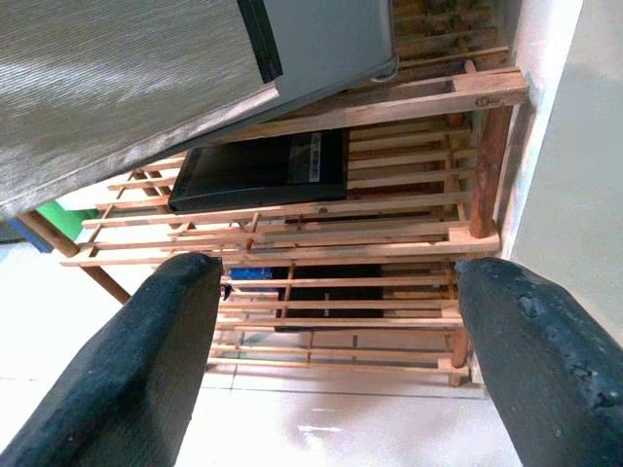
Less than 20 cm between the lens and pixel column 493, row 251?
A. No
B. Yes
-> A
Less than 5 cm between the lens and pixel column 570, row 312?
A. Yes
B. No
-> B
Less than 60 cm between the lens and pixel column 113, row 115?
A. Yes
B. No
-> A
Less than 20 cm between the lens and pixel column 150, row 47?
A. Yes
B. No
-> B
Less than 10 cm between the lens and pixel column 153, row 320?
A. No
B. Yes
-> B
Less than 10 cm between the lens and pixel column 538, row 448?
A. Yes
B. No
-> A
